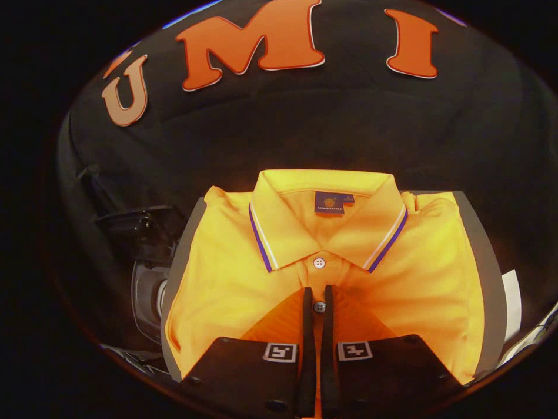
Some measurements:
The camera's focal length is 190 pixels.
[request] Which of these is closer to the viewer: the point at [316, 72] or the point at [290, 136]?
A: the point at [316, 72]
B: the point at [290, 136]
[reply] A
[request] Which of these is closer to the viewer: the point at [230, 185] or the point at [288, 111]?
A: the point at [288, 111]
B: the point at [230, 185]
[reply] A
[request] Which of these is closer to the viewer: the point at [264, 95] or the point at [287, 135]?
A: the point at [287, 135]
B: the point at [264, 95]
[reply] B
[request] From the camera, how far is the point at [461, 130]?
A: 19 cm
B: 10 cm
C: 36 cm
D: 71 cm
[reply] C
[request] How far is it from the point at [230, 185] over to the point at [316, 72]?
A: 28 cm
B: 54 cm
[reply] B
